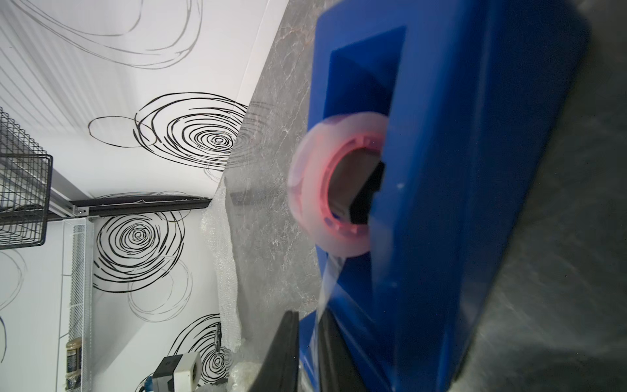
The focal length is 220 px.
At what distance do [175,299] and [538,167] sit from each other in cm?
96.1

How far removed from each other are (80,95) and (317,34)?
482mm

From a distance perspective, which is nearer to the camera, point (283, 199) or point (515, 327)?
point (515, 327)

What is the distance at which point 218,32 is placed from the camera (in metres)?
0.303

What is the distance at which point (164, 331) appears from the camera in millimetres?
741

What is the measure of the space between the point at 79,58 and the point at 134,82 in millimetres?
63

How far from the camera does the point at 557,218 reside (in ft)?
0.250

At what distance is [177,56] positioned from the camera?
0.327m

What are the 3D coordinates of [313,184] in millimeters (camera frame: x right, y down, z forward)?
(2, -3, 68)

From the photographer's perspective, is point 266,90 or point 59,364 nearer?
point 266,90

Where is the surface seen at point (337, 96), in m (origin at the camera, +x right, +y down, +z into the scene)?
(0.011, -0.034, 0.081)

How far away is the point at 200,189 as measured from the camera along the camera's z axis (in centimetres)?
83.0

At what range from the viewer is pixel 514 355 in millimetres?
88

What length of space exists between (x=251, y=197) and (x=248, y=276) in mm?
151

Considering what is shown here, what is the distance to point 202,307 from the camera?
0.809 m

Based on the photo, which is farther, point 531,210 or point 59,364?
point 59,364

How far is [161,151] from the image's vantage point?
558 mm
